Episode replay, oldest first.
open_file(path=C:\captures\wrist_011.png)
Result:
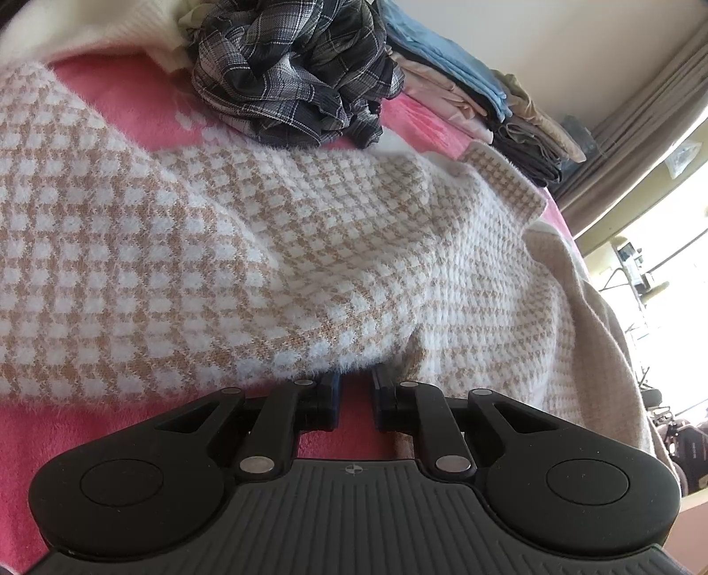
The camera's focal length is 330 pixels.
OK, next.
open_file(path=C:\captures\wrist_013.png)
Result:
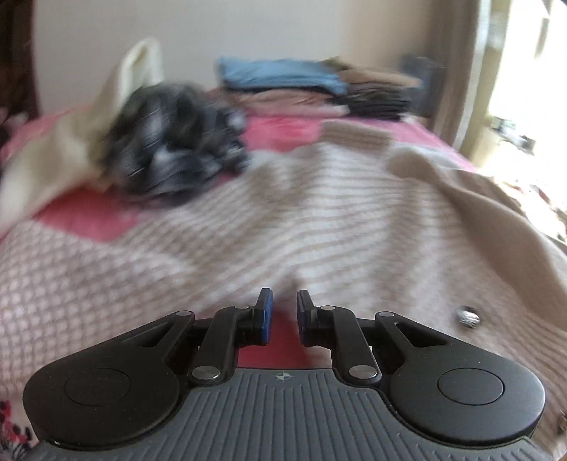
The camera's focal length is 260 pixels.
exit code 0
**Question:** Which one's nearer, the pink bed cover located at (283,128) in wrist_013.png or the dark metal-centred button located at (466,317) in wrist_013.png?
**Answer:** the dark metal-centred button

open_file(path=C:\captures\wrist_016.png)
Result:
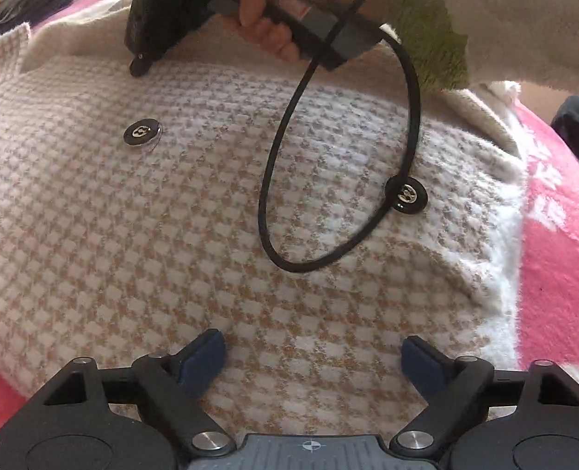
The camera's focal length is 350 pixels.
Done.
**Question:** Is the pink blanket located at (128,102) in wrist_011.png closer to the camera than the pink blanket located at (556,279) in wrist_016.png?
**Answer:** yep

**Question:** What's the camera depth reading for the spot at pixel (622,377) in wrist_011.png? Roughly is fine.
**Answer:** 283 millimeters

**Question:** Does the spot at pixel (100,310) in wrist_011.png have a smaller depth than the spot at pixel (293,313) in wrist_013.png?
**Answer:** yep

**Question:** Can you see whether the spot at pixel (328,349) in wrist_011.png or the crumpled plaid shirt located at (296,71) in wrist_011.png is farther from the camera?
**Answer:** the crumpled plaid shirt located at (296,71) in wrist_011.png

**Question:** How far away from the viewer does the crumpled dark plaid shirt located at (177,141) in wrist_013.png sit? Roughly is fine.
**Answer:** 270 millimeters

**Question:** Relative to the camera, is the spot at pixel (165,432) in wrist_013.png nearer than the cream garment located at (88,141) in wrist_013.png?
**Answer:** yep

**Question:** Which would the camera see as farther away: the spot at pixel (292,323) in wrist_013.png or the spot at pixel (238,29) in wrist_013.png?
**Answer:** the spot at pixel (238,29) in wrist_013.png

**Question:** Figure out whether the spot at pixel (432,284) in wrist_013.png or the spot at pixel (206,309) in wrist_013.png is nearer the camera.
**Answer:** the spot at pixel (206,309) in wrist_013.png

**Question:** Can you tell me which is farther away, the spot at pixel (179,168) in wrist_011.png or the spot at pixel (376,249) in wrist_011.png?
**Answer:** the spot at pixel (376,249) in wrist_011.png

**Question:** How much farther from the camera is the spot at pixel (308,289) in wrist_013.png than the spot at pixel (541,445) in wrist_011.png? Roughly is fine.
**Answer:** 132 millimeters

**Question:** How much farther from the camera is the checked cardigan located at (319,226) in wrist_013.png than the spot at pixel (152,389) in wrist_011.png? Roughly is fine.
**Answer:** 150 millimeters

